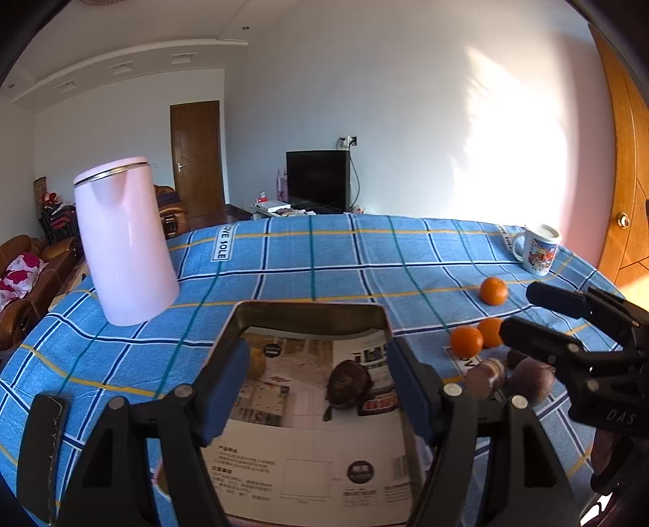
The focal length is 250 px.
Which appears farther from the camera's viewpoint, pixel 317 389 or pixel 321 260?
pixel 321 260

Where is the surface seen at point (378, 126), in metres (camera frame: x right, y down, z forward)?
(0.402, -1.003, 1.389)

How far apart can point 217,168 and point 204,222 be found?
1.05 m

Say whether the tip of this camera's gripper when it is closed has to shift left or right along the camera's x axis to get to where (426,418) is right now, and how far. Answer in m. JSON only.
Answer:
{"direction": "right", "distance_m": 0.035}

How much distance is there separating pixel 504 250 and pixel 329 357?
48.6 cm

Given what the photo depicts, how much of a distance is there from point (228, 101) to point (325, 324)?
4.45m

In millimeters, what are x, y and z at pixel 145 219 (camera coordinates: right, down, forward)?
(-224, -76, 259)

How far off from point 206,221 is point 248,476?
13.483ft

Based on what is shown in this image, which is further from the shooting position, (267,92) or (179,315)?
(267,92)

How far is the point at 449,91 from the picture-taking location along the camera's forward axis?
0.91 m

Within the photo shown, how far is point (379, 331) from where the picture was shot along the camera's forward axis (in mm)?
245

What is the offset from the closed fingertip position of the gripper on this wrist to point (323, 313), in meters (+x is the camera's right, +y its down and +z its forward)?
(0.006, 0.001, 0.117)

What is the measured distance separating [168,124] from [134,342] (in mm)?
4284

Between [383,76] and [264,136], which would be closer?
[383,76]

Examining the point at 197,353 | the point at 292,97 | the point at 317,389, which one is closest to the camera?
the point at 317,389

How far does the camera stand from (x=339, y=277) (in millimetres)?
380

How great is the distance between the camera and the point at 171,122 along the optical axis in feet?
9.59

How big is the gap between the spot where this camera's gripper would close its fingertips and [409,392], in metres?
0.06

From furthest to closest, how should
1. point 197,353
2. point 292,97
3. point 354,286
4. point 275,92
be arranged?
point 275,92 > point 292,97 > point 354,286 > point 197,353

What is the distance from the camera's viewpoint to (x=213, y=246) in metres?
0.41

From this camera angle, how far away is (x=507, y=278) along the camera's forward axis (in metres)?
0.37

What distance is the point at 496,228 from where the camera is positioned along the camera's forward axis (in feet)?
1.56

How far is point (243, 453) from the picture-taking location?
0.14 m

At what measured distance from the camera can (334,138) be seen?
1.74 m

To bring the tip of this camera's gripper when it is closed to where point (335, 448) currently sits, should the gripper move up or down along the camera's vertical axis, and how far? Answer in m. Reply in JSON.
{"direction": "down", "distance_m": 0.091}

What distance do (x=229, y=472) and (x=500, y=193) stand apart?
1.38 metres

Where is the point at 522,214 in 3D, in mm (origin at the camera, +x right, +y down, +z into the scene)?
(996, -308, 872)
